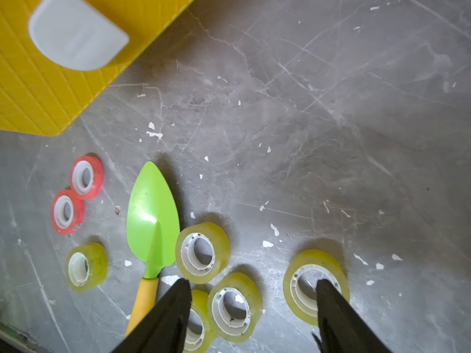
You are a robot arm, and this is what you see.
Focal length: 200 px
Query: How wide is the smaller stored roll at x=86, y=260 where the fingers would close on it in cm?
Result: approx. 5.2 centimeters
